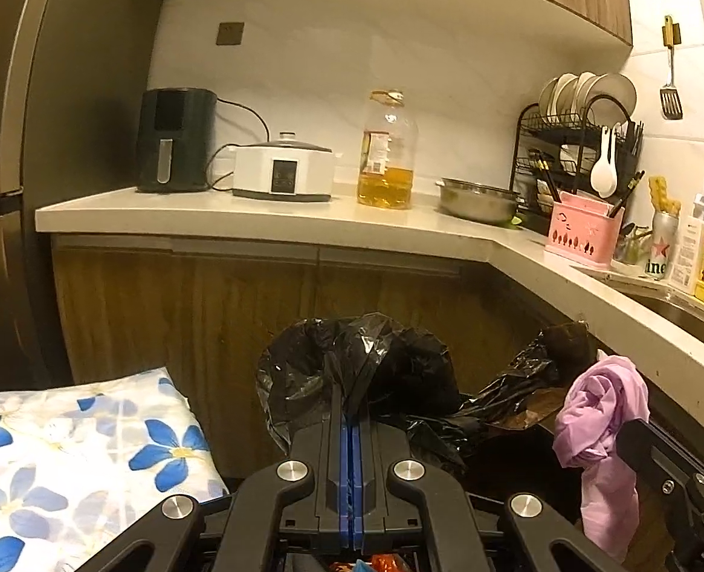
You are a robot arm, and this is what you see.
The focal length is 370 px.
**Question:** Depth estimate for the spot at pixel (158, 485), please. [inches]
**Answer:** Around 10.1 in.

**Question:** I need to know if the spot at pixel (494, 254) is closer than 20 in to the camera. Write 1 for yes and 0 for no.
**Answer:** 0

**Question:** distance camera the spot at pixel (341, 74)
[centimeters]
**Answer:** 109.2 cm.

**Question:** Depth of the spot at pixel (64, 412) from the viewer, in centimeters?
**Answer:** 31.5 cm from the camera.

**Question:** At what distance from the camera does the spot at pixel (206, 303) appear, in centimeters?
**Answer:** Depth: 71.1 cm.

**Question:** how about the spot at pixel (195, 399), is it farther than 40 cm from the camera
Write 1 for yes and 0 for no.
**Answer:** 1

